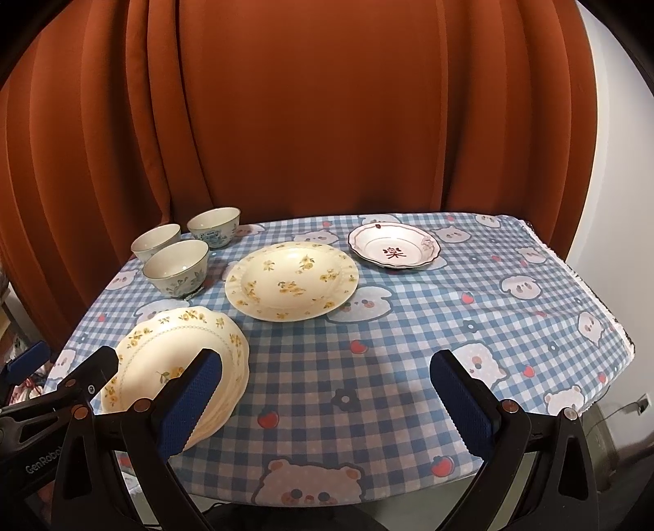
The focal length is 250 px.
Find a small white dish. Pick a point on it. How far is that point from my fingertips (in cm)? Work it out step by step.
Where the fingertips would meet: at (327, 349), depth ≈ 12.9 cm
Small white dish: at (395, 245), depth ≈ 50.3 cm
Ahead = object depth - fingertip depth = 50.3 - 12.9 = 37.4 cm
Right of the fingertips ≈ 14.3 cm
Down from the fingertips ≈ -10.8 cm
Distance = √(ahead² + right² + down²) = √(37.4² + 14.3² + (-10.8)²) = 41.5 cm
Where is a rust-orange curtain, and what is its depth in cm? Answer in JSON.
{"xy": [307, 123], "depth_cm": 48.6}
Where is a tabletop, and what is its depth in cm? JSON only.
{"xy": [368, 327], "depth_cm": 33.6}
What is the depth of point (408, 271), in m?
0.440
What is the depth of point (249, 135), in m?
0.488
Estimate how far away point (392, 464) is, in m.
0.187
